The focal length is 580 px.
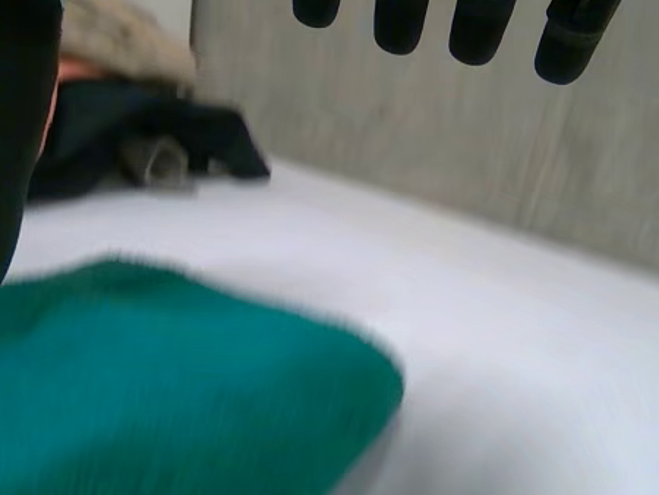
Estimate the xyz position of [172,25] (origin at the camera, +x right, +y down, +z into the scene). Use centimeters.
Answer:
(-23.9, -33.6, 86.4)

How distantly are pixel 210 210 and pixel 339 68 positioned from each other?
316 millimetres

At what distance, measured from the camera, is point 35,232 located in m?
0.432

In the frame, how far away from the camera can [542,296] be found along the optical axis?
0.477m

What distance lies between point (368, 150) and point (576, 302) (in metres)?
0.361

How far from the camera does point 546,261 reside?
57.9cm

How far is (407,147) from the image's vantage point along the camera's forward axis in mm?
725

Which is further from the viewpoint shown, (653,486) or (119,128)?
(119,128)

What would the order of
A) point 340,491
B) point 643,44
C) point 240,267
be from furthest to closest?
point 643,44 > point 240,267 > point 340,491

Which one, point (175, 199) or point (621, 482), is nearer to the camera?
point (621, 482)

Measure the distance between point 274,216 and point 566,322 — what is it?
0.920ft

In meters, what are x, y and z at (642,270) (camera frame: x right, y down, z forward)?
(0.313, 0.023, 0.596)

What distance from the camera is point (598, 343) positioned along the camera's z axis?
40.8cm

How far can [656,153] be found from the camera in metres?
0.570

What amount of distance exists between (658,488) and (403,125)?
52.8 centimetres

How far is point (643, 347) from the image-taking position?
1.358 feet

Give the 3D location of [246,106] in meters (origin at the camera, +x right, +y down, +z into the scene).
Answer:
(-0.126, -0.214, 0.871)

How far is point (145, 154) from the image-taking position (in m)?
0.556

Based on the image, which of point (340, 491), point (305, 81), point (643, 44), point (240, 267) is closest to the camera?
point (340, 491)

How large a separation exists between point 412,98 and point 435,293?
13.50 inches

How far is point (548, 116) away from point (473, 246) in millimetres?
166

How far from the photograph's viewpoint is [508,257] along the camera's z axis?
573 mm
